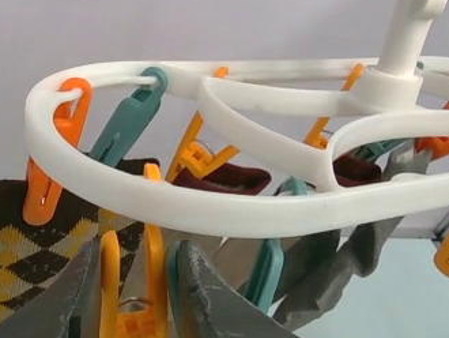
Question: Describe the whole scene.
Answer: A white plastic hanging frame with curved bars fills much of the view, with orange, yellow and teal clips attached around it. Dark and grey fabric items hang from it, including a patterned black and yellow one on the left. Behind it are a plain pale wall and a light bluish surface.

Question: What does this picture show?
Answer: It shows a close view of a white plastic drying hanger with colourful clips and several pieces of dark and grey fabric hanging from it.

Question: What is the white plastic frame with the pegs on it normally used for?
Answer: Hanging laundry to dry

Question: How far the fingers are from the orange clip at (134, 330)?
Answer: 22 mm

